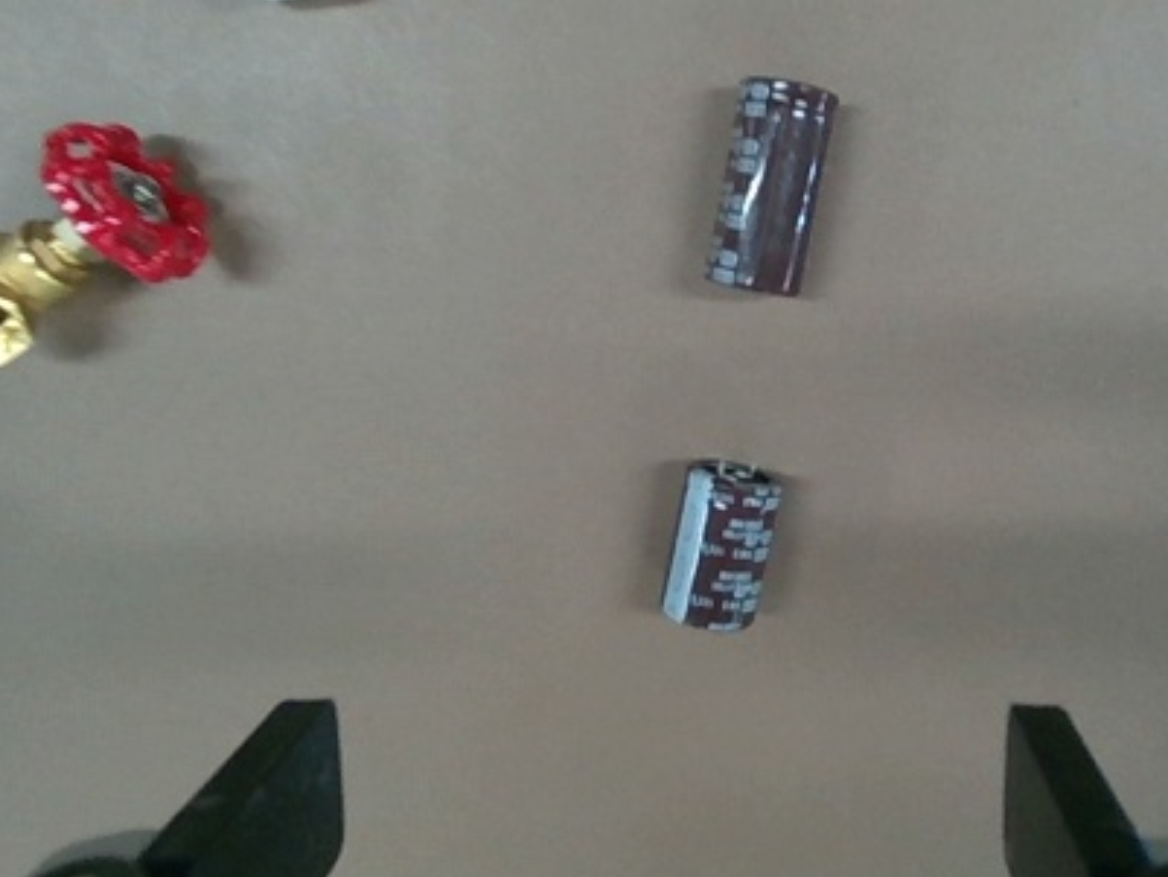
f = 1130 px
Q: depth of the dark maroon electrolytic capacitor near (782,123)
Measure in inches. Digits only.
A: 12.7
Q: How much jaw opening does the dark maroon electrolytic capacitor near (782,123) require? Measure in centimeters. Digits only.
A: 2.6
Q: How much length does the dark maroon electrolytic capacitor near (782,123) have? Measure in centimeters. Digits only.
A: 6.0
